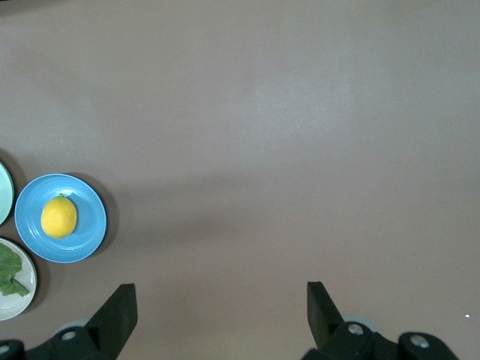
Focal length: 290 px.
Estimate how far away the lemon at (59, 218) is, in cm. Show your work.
True size ≈ 7.4 cm
Edges: (45, 204), (72, 231)
Size in the image = sqrt((72 - 45)^2 + (231 - 204)^2) = 38 px
Depth = focal length * true size / size in the image = 290 * 7.4 / 38 = 56.5 cm
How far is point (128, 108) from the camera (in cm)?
60.5
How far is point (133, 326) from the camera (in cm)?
14.2
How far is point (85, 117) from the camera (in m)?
0.610
